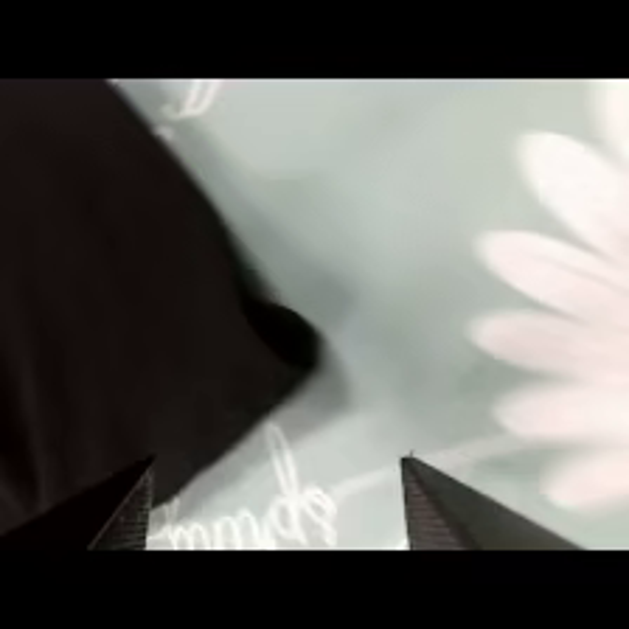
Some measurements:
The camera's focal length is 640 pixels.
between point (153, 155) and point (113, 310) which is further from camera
point (113, 310)
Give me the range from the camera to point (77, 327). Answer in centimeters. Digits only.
25.8
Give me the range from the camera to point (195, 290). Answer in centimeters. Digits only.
21.6
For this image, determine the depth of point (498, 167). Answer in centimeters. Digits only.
14.9
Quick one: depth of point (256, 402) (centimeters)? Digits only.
22.1
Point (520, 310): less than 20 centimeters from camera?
Yep
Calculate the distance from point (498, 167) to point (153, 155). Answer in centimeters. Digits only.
10.8
